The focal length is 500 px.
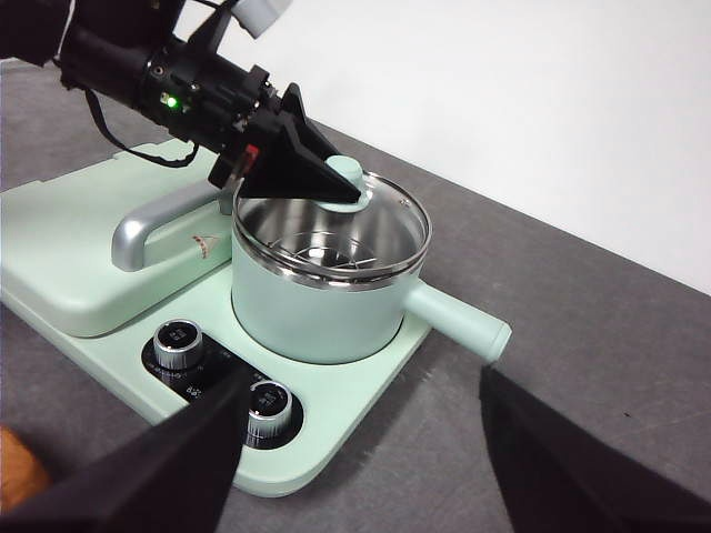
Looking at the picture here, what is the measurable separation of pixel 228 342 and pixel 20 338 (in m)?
0.19

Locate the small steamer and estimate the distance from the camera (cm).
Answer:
(317, 305), 35.2 cm

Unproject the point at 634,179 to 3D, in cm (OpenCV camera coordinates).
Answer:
(36.0, -11.4, 67.2)

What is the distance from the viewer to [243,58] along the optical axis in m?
0.91

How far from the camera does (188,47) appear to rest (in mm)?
316

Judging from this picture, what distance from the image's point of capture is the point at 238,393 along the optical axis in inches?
4.34

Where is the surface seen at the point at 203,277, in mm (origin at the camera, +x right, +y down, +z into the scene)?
(-142, 11, 445)

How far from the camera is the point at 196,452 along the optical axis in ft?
0.30

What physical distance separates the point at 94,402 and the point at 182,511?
1.189 feet

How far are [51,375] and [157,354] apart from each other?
4.50 inches

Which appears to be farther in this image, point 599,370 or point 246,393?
point 599,370

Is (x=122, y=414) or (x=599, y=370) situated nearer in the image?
(x=122, y=414)

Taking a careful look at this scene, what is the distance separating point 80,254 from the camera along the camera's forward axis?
393 mm

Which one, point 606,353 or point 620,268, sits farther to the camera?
point 620,268

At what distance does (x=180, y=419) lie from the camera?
95 mm

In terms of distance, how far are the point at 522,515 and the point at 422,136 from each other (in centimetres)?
75.1

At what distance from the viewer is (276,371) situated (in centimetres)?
38.2

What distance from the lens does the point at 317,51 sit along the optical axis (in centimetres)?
83.1
